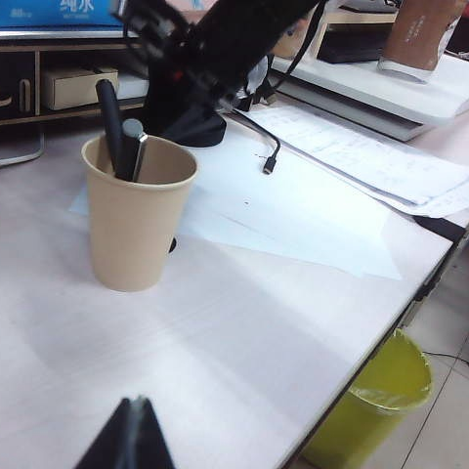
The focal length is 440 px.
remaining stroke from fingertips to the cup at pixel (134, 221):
18 centimeters.
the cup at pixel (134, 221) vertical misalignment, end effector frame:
5 centimeters down.
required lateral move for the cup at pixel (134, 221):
Left.
